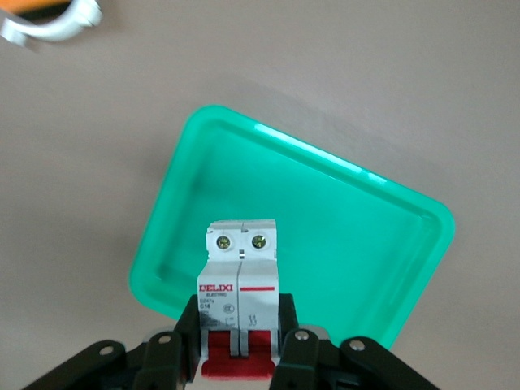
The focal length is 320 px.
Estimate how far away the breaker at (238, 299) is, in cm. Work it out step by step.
Actual size ≈ 3.6 cm
Endpoints: (198, 300), (279, 298)
Size in the image = √((279 - 198)² + (300 - 298)²) = 81 px
Distance from the camera = focal length × actual size / size in the image = 320 × 3.6 / 81 = 14.2 cm
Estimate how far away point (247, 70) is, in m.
0.364
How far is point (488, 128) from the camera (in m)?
0.361
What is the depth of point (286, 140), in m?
0.350
